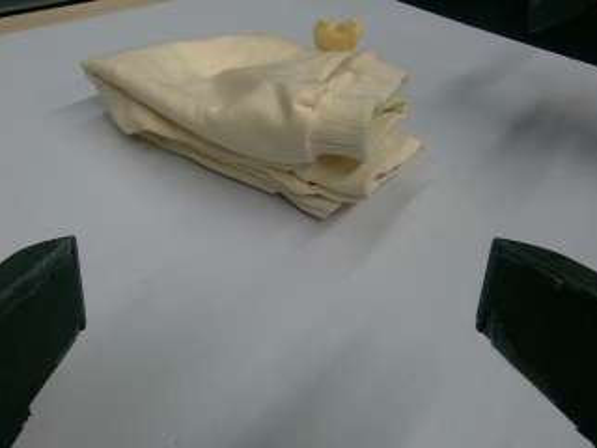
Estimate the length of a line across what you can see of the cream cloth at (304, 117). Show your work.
True span ≈ 19.5 cm
Opposite edges: (144, 47), (404, 161)
Span in the image = √((404 - 144)² + (161 - 47)²) = 284 px
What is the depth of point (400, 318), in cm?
19.9
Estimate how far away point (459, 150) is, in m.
0.313
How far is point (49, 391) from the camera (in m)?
0.161
